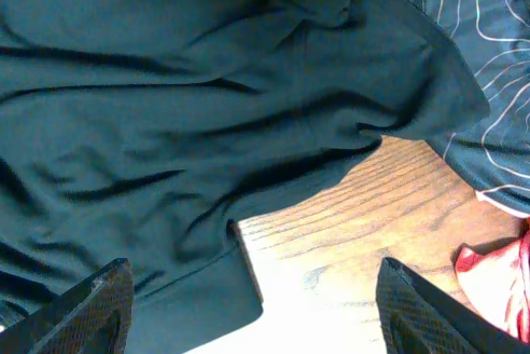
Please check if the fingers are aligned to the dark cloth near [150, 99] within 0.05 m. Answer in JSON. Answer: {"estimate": false}
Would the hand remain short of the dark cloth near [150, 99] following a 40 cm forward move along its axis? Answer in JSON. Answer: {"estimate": false}
